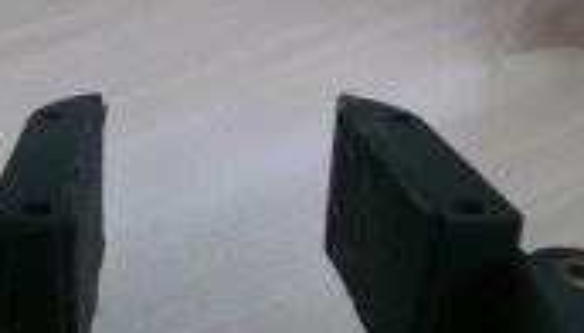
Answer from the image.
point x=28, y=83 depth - 17.1 cm
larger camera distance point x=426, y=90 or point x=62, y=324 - Point x=426, y=90
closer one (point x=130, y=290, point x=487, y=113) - Point x=130, y=290
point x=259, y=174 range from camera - 16.9 cm
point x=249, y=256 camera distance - 15.7 cm
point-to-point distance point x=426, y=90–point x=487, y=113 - 1.5 cm
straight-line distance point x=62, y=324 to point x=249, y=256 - 7.9 cm
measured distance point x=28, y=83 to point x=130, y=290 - 5.9 cm
